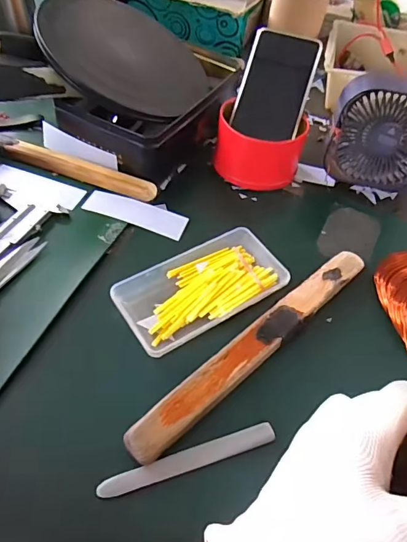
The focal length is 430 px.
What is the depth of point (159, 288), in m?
0.386
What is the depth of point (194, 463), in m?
0.304
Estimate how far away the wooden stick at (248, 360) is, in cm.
36.2
